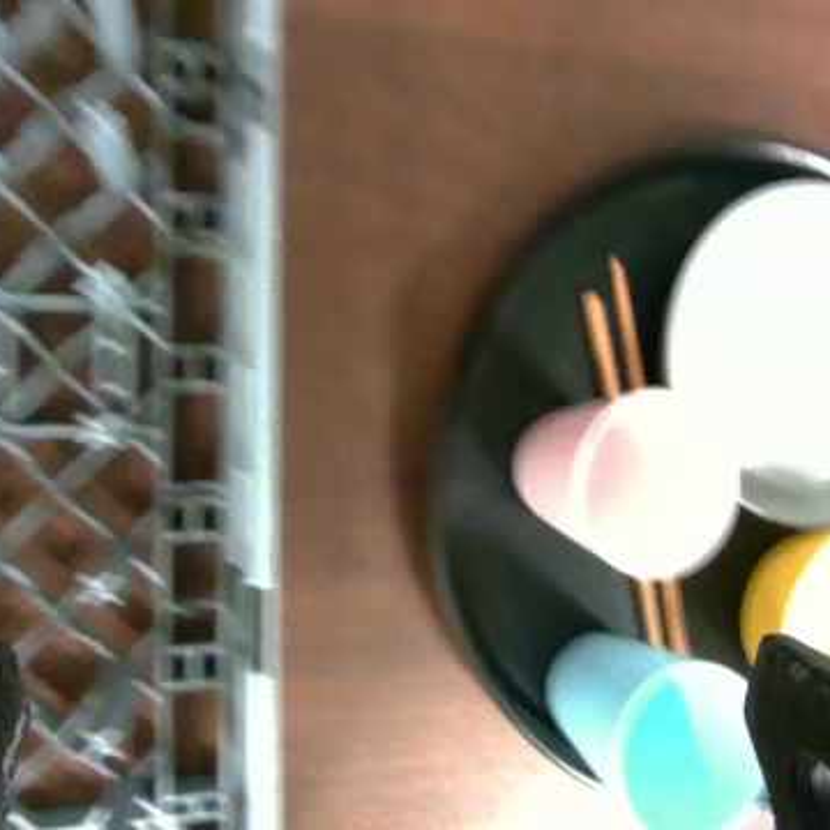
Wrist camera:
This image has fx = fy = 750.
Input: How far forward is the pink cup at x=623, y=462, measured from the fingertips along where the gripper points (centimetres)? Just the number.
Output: 20.0
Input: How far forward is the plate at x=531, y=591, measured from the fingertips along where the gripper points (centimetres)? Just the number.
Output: 23.9
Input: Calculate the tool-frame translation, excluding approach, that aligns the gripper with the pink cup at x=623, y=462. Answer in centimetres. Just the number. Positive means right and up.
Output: [+9.7, -8.2]
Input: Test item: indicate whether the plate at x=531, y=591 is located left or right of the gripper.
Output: right
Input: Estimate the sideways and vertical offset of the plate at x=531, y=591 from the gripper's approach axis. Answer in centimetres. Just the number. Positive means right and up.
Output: [+7.3, -18.0]
